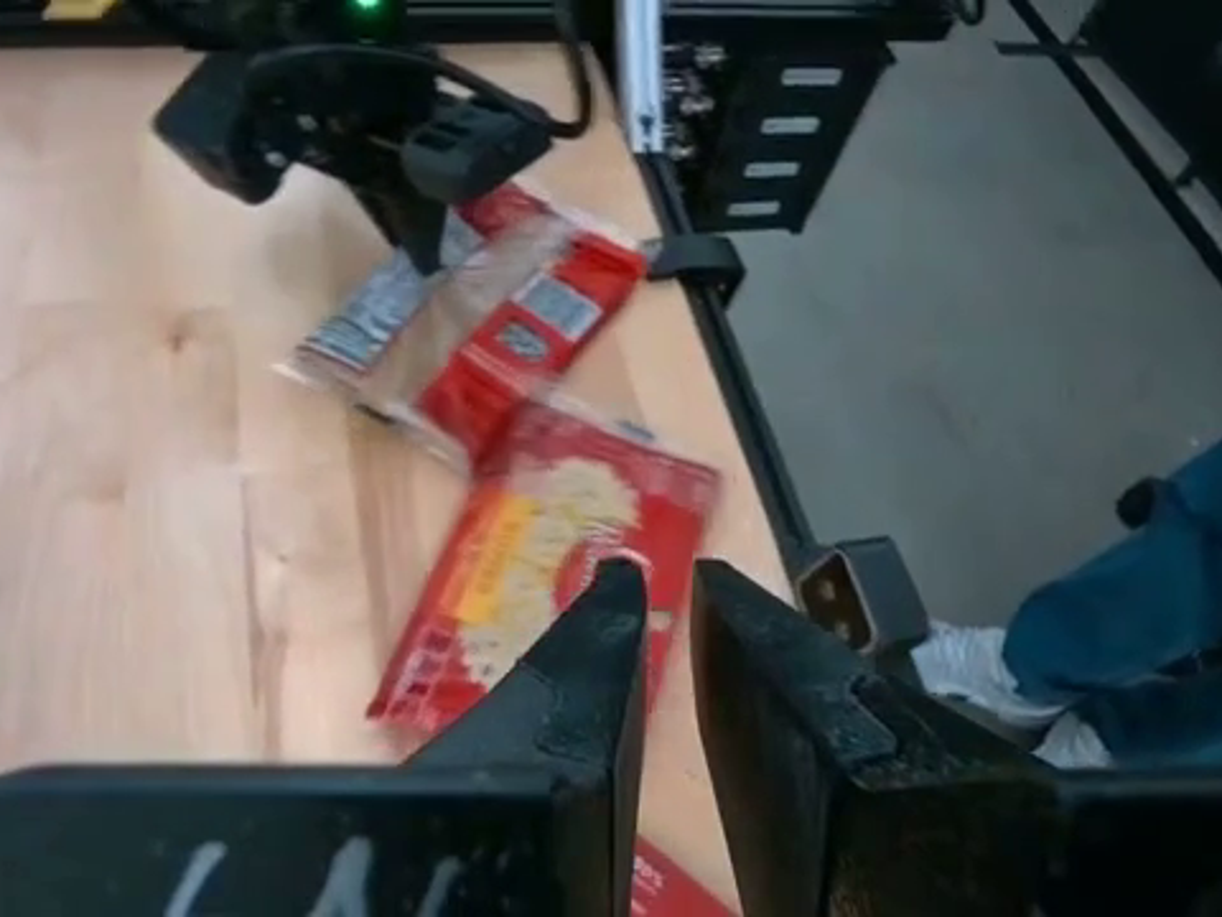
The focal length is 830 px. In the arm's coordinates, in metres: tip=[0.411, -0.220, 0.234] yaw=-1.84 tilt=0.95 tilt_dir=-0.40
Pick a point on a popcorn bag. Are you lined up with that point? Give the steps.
Popcorn bag: at (446, 345)
Spot straight below the gripper: (518, 866)
Gap right in the image ≈ -0.048 m
Gap up in the image ≈ 0.224 m
Image right, in the arm's axes = (cos(yaw), sin(yaw)) = (cos(-1.84), sin(-1.84)) = (-0.266, -0.964)
Image up, in the arm's axes = (-sin(yaw), cos(yaw)) = (0.964, -0.266)
Move = gap right · image right + gap up · image up = -0.048 · (-0.266, -0.964) + 0.224 · (0.964, -0.266) = (0.229, -0.013) m
Goal = tip + move = (0.411, -0.220) + (0.229, -0.013) = (0.640, -0.233) m
Distance to move = √(0.229² + (-0.013)²) = 0.229 m
Lined up (within 0.02 m)? 0.229 ≥ 0.02, so no
